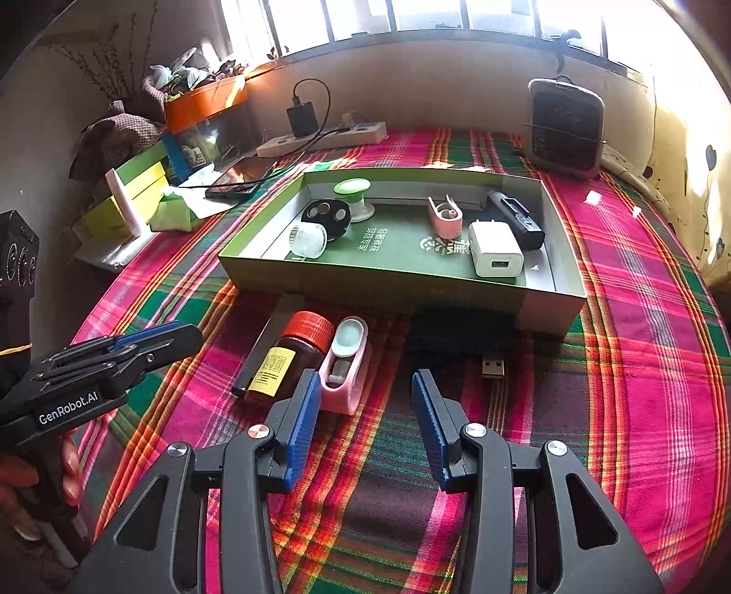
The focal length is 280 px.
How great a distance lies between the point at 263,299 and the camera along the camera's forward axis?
20.4cm

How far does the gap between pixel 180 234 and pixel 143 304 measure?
0.14m

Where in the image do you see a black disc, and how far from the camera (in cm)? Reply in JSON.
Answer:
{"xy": [326, 217], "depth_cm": 23.1}

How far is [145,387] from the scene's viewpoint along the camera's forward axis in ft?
0.54

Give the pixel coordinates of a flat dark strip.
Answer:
(269, 338)

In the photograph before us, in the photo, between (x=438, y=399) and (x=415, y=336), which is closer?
(x=438, y=399)

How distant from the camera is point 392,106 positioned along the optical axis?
1.535 ft

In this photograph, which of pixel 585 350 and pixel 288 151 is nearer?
pixel 585 350

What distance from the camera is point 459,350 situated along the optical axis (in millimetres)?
146

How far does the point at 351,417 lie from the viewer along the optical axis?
0.14 metres

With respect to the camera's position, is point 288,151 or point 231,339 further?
point 288,151

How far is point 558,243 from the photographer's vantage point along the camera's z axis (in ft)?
0.53

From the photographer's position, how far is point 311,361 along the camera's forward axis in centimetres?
13.3

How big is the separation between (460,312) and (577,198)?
25.2cm

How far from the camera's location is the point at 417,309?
0.16 metres

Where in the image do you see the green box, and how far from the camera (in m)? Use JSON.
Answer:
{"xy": [384, 283], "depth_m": 0.156}

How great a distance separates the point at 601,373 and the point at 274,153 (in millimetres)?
586

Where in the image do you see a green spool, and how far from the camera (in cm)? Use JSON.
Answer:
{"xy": [355, 194], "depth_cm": 22.9}

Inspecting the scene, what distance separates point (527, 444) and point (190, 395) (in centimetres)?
20.1

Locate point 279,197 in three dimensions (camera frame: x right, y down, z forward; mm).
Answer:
(-80, -105, 247)

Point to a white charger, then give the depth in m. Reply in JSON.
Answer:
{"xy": [496, 249], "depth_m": 0.167}

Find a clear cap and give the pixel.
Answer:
(307, 240)

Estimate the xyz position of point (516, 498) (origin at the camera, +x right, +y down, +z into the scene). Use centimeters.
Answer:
(6.9, 8.7, 9.1)
